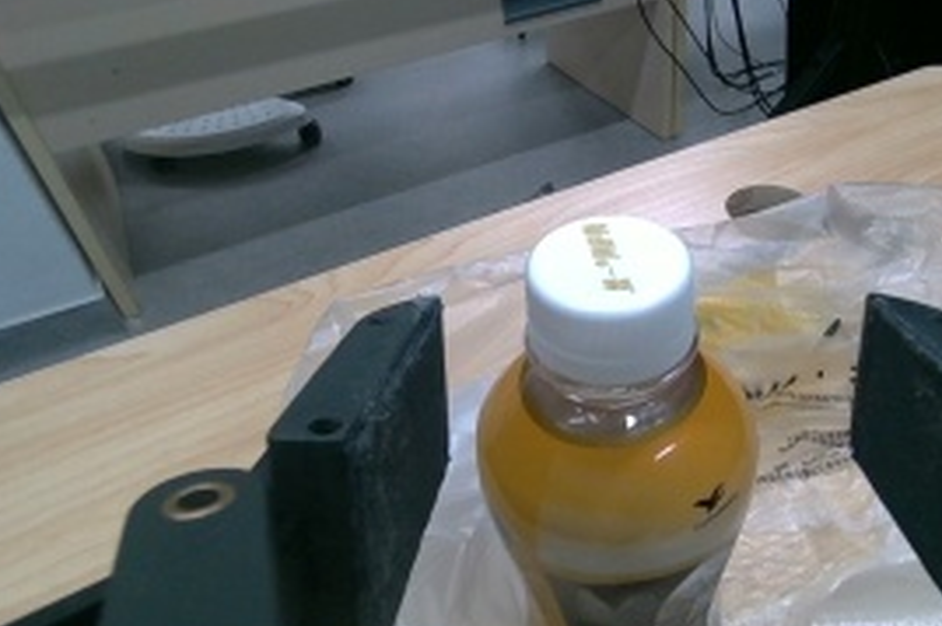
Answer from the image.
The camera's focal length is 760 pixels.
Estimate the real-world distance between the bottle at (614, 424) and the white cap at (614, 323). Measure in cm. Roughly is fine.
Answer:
About 2 centimetres.
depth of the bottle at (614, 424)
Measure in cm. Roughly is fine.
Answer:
14 centimetres.
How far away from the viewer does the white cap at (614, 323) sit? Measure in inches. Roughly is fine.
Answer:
Roughly 5 inches from the viewpoint.
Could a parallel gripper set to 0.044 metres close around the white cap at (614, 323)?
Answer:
Yes.
